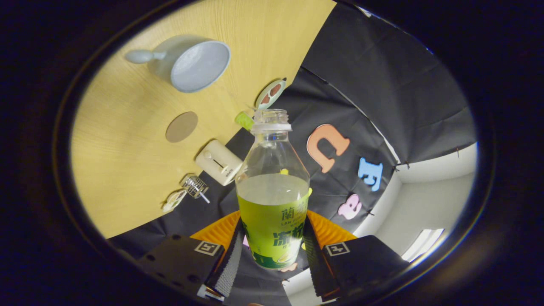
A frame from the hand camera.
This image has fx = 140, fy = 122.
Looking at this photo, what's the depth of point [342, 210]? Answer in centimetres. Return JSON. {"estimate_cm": 87.2}
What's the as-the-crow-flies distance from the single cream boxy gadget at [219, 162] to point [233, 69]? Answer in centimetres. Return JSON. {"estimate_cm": 36.0}
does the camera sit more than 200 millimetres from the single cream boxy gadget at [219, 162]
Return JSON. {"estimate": true}
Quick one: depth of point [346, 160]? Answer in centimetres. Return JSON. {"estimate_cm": 89.5}
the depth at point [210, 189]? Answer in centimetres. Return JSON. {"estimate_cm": 69.9}
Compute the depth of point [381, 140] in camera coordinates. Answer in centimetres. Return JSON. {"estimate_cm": 98.9}
